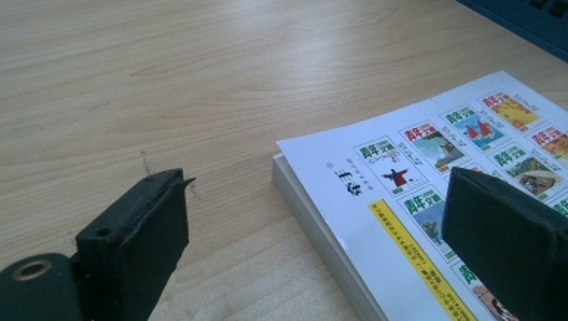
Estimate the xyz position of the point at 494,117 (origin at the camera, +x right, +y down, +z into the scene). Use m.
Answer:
(0.129, -0.027, 0.197)

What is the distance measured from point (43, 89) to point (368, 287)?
250 millimetres

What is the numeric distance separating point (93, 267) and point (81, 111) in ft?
0.624

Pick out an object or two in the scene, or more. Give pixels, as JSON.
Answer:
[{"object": "white book", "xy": [440, 189]}]

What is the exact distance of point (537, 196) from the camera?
16.1 cm

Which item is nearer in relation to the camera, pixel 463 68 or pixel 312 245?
pixel 312 245

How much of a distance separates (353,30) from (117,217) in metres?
0.275

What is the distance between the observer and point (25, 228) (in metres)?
0.159

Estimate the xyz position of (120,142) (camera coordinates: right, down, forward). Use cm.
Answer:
(-10.2, -1.1, 19.8)

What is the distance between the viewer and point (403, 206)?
0.151 metres

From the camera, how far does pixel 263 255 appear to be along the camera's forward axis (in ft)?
0.509

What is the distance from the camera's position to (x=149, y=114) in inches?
8.43

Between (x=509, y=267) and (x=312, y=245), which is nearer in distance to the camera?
(x=509, y=267)

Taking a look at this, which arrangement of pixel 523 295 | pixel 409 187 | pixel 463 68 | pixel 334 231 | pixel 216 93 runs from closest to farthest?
pixel 523 295 < pixel 334 231 < pixel 409 187 < pixel 216 93 < pixel 463 68

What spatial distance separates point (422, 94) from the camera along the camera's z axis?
0.776 feet

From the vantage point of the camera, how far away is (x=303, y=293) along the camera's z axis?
0.144 m

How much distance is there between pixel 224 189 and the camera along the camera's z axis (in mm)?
178

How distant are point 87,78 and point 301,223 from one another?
0.194m
